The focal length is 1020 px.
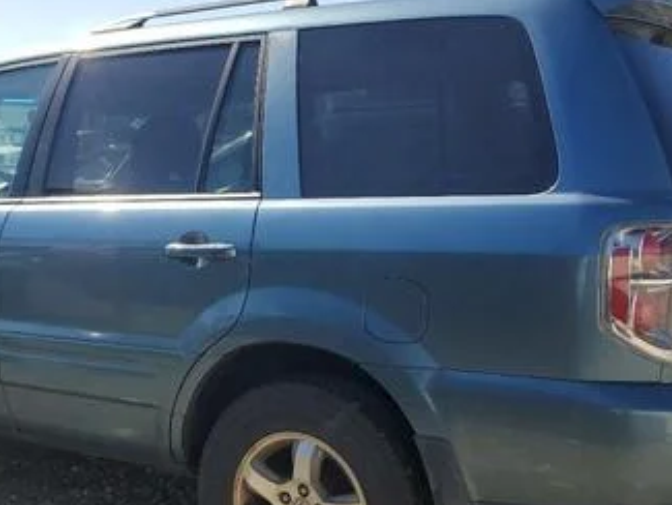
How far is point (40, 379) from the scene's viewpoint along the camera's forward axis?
375 cm

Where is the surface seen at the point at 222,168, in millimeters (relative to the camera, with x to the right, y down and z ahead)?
(-387, -283, 3474)

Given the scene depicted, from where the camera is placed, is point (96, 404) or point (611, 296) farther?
point (96, 404)

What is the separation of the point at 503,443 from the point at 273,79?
142 centimetres

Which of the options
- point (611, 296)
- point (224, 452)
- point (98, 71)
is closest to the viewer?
point (611, 296)

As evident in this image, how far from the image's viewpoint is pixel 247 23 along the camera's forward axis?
3.59m

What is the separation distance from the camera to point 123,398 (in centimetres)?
354

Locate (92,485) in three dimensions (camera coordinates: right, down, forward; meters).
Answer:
(-1.13, 1.07, 4.59)

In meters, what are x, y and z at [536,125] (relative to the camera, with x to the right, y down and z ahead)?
(0.56, -0.35, 2.95)

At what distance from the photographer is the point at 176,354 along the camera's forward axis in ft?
11.1

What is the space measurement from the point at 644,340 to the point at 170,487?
2.59 metres

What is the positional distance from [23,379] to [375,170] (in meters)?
1.63

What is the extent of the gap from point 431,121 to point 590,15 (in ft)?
1.74

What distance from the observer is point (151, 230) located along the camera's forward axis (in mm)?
3460

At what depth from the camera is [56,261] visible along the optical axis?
3.68m

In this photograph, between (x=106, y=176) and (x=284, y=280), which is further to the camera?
(x=106, y=176)

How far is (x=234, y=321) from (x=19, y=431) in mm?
1249

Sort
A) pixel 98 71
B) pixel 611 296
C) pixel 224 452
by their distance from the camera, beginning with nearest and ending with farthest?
1. pixel 611 296
2. pixel 224 452
3. pixel 98 71

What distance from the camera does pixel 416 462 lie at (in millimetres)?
3058

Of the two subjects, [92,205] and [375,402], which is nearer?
[375,402]

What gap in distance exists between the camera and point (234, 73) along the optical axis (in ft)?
11.6

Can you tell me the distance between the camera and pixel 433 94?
10.2 ft

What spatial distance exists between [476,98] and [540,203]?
416 mm
